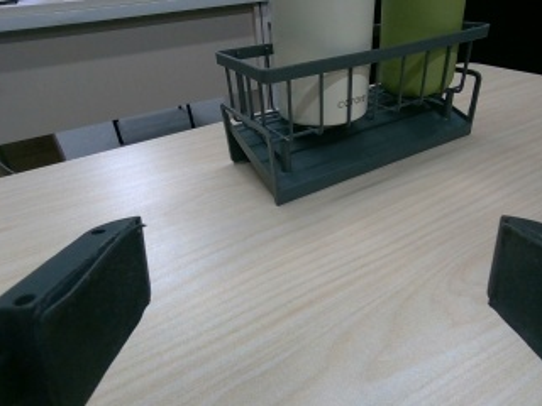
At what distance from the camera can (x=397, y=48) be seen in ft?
0.91

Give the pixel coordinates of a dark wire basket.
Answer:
(354, 148)

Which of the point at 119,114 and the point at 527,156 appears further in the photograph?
the point at 119,114

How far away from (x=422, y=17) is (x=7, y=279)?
36.3 centimetres

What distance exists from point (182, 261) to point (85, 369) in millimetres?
174

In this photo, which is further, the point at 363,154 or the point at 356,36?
the point at 363,154

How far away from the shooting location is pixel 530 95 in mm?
451

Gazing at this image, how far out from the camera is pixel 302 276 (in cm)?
22.1

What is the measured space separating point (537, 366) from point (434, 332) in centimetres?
4.5

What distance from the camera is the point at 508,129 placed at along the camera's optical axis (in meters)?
0.37

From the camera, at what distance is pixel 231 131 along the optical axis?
0.34 metres

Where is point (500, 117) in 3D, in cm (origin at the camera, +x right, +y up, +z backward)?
(25.9, 9.6, -39.9)

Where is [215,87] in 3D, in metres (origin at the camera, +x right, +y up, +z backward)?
(-0.235, 0.501, -1.595)

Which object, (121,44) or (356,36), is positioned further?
(121,44)

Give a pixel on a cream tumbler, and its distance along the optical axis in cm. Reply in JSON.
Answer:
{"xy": [322, 51], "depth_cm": 26.1}

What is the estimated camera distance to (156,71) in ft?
4.79

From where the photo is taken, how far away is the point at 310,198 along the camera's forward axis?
0.29 m

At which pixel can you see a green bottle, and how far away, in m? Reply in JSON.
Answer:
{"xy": [420, 17], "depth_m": 0.297}

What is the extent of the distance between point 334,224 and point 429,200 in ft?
0.26

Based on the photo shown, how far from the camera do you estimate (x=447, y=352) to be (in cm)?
17.0
